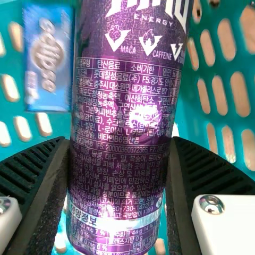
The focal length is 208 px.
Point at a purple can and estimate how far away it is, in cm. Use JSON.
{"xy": [121, 106], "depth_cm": 9.0}
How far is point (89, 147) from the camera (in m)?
0.10
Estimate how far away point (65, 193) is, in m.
0.11
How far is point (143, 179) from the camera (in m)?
0.10
